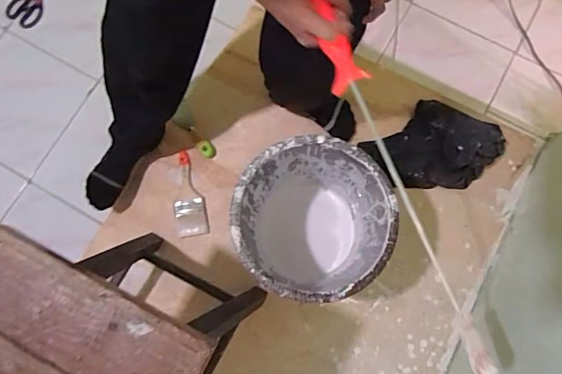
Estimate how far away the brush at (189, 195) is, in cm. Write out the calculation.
Edges: (181, 150), (193, 236)
Physical size across the view ≈ 21.1 cm
Size in pixels = sqrt((193 - 181)^2 + (236 - 150)^2) = 87 px
Focal length ≈ 450 px
Depth = focal length * physical size / size in pixels = 450 * 21.1 / 87 = 109.1 cm
